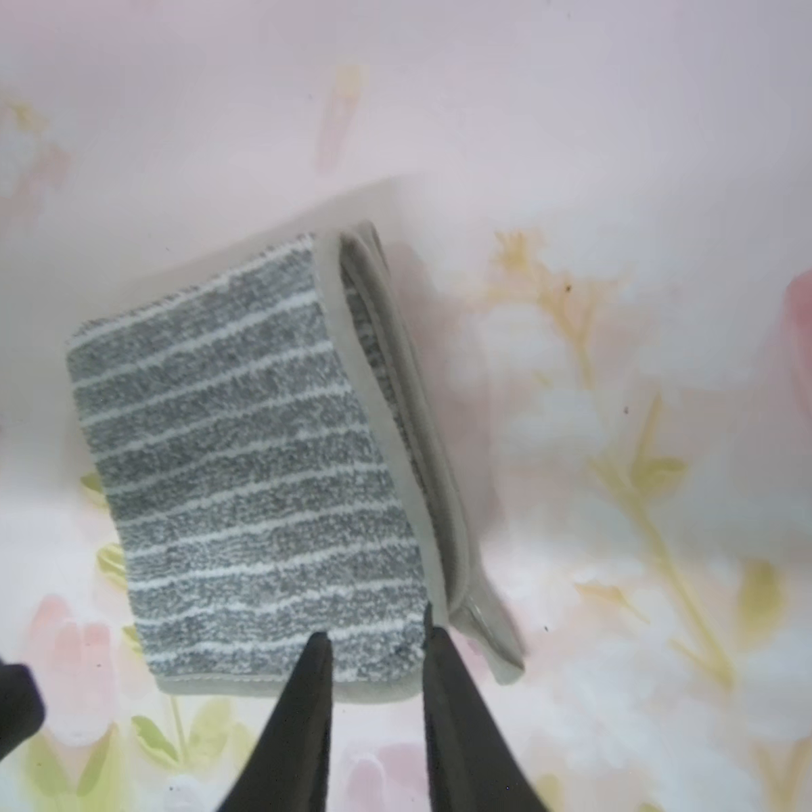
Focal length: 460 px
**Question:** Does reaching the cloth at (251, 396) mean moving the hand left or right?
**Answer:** Hmm, left.

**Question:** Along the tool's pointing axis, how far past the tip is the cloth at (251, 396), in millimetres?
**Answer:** 80 mm from the fingertips.

